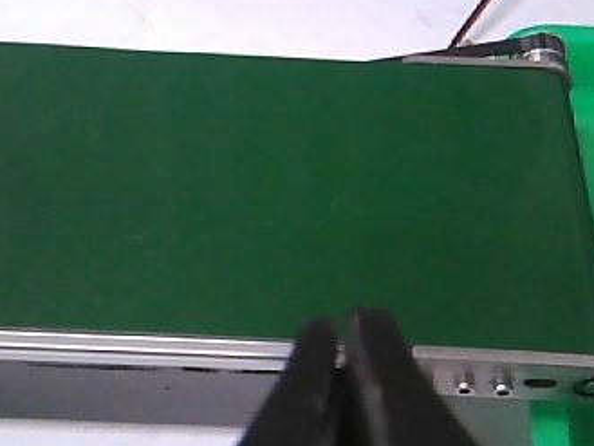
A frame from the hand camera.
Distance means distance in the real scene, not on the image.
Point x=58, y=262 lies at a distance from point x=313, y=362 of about 257 mm.
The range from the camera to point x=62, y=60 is 404 mm.
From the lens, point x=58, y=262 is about 340 mm away.
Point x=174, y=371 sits 329 mm from the camera.
